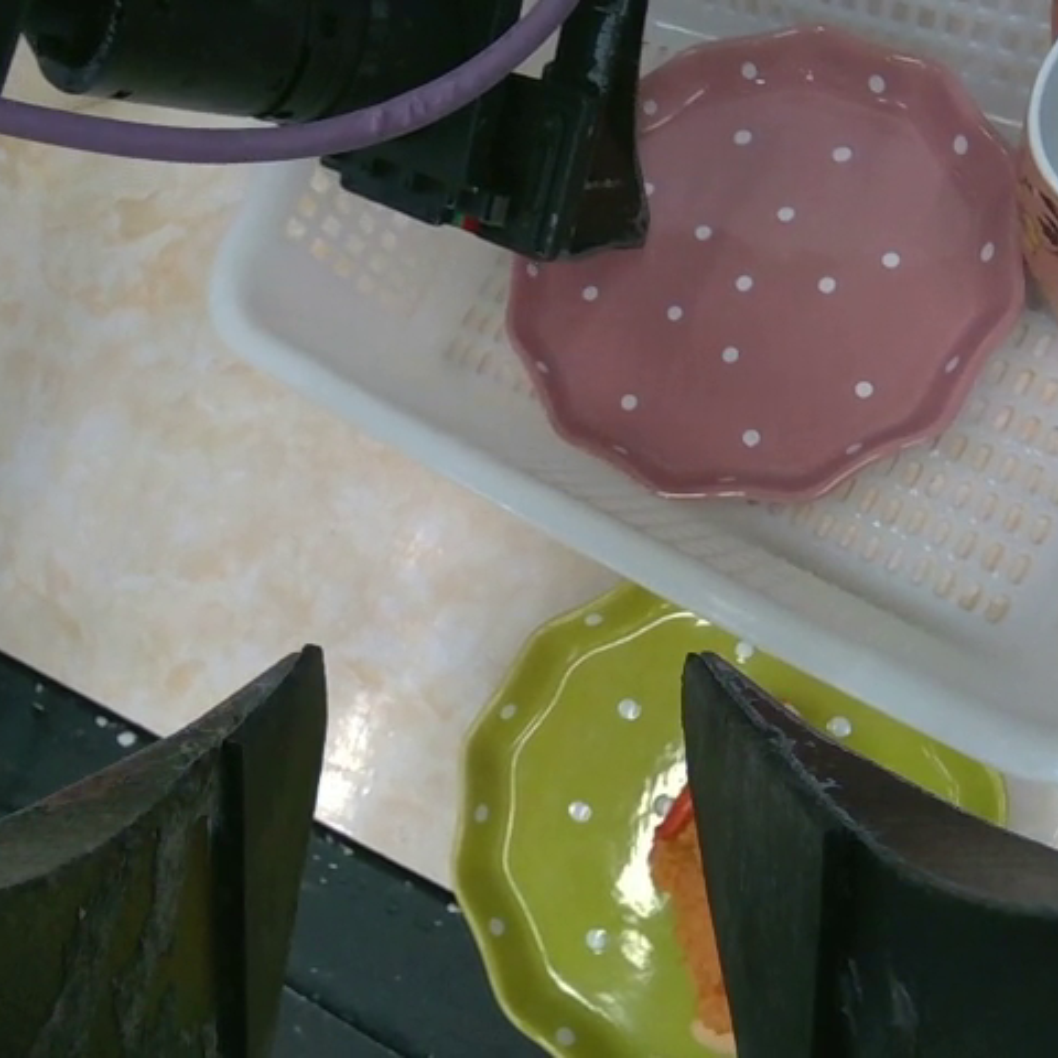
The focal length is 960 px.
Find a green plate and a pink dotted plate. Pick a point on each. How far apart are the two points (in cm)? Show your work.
Green plate: at (576, 739), depth: about 37.1 cm
Pink dotted plate: at (757, 351), depth: about 37.5 cm
Offset across the image: about 16.8 cm
Depth offset = 37.5 - 37.1 = 0.4 cm
Distance = sqrt(offset across the image^2 + depth offset^2) = sqrt(16.8^2 + 0.4^2) = 16.8 cm
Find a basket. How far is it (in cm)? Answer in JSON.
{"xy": [1043, 583], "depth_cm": 33.1}
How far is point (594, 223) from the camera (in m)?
0.325
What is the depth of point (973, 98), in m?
0.372
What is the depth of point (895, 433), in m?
0.344
